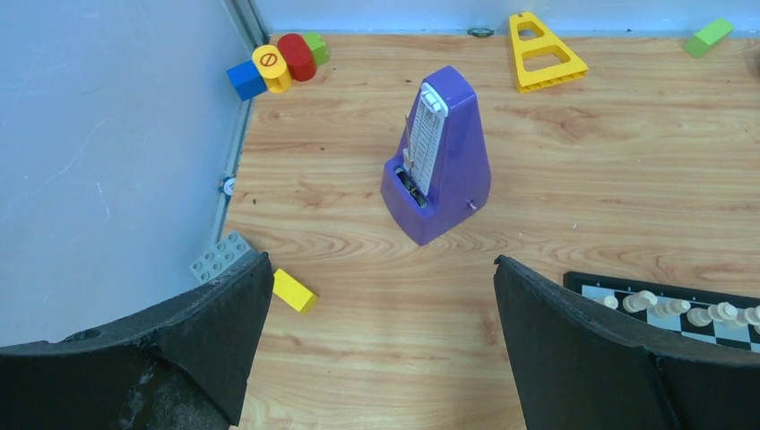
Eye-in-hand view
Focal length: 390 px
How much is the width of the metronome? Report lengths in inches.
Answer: Approximately 4.2 inches.
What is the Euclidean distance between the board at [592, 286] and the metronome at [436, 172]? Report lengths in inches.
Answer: Approximately 8.4 inches.
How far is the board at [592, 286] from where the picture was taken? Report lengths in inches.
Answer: Approximately 16.1 inches.
